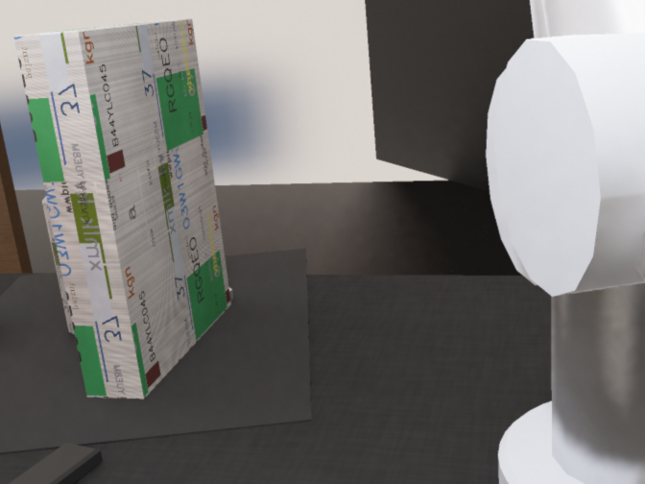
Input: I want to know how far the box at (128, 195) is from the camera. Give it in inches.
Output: 23.2 in
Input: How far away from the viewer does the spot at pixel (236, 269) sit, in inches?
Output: 35.0 in
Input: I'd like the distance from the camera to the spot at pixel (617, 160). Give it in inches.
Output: 10.7 in
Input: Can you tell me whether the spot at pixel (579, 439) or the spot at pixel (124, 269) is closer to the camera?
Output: the spot at pixel (579, 439)
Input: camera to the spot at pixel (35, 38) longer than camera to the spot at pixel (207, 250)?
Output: no
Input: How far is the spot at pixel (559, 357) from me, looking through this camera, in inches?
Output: 15.7 in
